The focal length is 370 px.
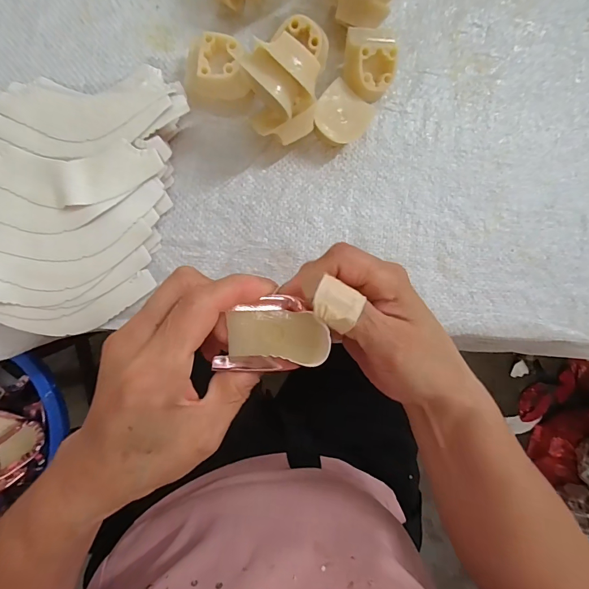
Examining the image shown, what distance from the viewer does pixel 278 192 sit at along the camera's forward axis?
0.913ft

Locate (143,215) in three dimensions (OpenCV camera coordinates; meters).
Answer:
(-0.104, -0.055, 0.252)

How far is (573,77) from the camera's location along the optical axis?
0.318 metres

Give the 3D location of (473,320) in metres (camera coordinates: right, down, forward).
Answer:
(0.145, 0.021, 0.296)

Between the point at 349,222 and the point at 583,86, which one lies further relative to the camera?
the point at 583,86

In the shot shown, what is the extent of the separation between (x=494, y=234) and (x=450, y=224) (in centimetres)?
3.9

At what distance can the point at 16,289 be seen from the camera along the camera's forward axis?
0.786 feet

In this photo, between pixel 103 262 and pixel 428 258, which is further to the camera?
pixel 428 258

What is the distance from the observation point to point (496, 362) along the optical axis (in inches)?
41.50

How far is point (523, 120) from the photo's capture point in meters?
0.308

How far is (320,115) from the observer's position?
0.864 feet

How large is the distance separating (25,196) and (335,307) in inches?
8.58

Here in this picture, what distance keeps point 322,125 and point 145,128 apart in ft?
0.395

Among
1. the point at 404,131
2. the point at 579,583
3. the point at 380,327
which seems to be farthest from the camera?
the point at 404,131

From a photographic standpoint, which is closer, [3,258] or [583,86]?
[3,258]

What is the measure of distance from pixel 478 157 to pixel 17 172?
341mm

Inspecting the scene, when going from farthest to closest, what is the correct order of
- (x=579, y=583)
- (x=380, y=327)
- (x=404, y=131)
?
1. (x=404, y=131)
2. (x=579, y=583)
3. (x=380, y=327)

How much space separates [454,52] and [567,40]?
0.107 metres

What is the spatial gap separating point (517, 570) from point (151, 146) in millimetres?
355

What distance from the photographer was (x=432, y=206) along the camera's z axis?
29.6 centimetres

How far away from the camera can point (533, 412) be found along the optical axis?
1.083 meters

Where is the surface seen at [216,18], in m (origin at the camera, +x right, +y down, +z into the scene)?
(-0.058, -0.205, 0.274)

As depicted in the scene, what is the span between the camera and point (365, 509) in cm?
27.9
